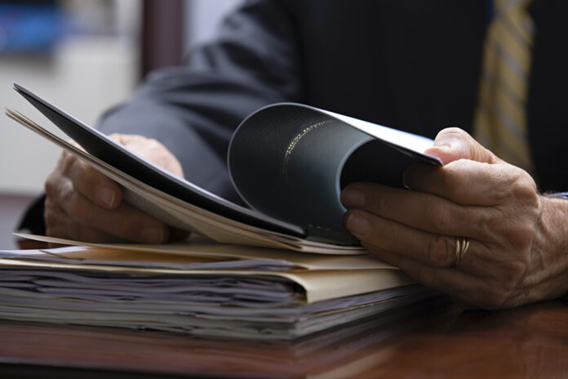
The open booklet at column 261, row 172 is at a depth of 64.5 centimeters.
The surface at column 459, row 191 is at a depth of 61.0 centimeters.
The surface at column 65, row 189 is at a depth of 76.7 centimeters.
